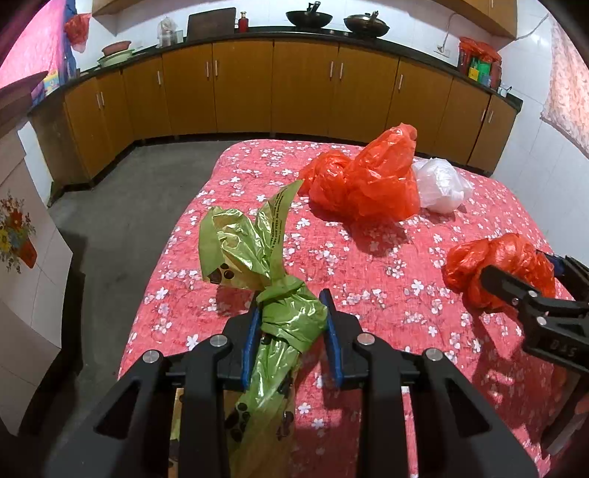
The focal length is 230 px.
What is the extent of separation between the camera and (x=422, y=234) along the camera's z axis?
195 millimetres

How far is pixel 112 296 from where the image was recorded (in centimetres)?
65.1

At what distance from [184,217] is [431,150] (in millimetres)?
1762

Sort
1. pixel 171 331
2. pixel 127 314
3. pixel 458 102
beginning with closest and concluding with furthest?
pixel 171 331 < pixel 127 314 < pixel 458 102

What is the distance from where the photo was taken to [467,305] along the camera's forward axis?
14.2 cm

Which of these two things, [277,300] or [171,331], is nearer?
[277,300]

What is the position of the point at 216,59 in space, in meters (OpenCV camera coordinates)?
(-0.477, -1.105, 1.017)

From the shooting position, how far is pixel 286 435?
6.7cm

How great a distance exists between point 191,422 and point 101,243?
3.881ft

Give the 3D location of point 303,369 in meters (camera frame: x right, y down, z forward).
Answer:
(0.005, 0.073, 0.113)

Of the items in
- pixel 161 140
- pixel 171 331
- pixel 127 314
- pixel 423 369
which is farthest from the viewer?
pixel 161 140

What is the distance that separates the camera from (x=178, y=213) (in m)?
0.96

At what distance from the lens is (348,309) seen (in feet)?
0.46

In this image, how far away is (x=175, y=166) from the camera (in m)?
1.24

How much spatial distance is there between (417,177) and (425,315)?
0.490ft

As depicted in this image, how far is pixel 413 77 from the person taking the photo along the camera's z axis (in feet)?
3.36

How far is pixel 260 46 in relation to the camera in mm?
972

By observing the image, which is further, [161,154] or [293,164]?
[161,154]

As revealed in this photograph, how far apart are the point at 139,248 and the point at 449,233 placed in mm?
1026

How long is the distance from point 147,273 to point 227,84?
118.6 cm

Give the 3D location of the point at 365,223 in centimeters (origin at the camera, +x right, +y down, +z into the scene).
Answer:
(6.3, -1.4, 19.9)

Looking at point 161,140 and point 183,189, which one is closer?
point 183,189
